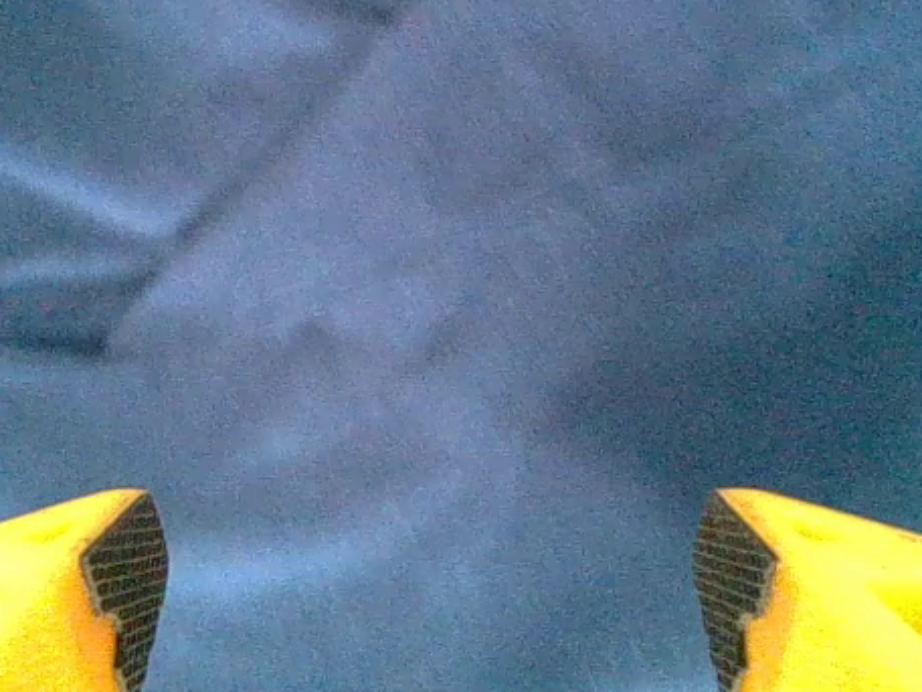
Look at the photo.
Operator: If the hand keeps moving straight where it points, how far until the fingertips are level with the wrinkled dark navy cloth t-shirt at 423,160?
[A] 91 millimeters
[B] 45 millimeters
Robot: A
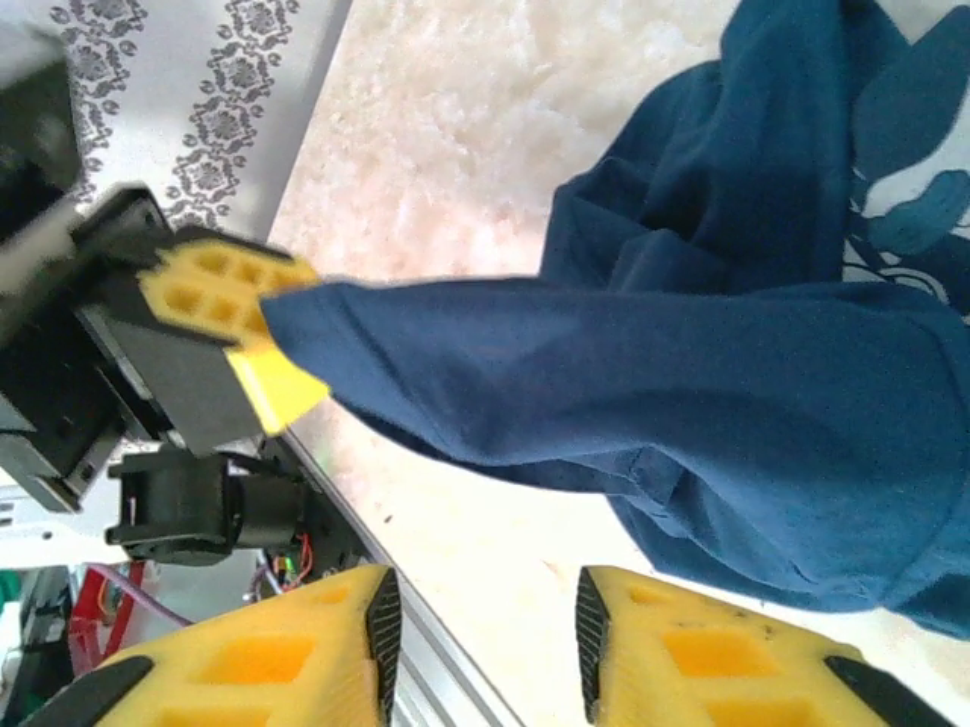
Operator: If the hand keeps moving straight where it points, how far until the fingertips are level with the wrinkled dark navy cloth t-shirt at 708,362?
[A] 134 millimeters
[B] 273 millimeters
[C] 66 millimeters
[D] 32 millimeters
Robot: C
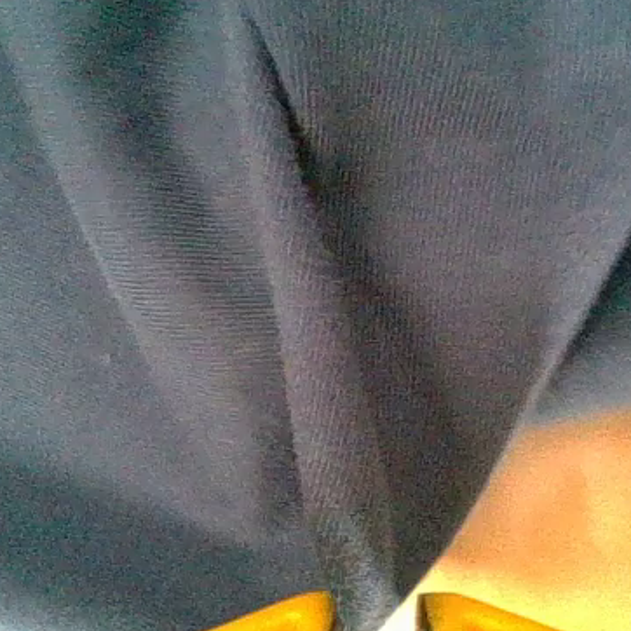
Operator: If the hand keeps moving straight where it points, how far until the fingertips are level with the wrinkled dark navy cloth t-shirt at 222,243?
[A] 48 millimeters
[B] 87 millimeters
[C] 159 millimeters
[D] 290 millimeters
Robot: A
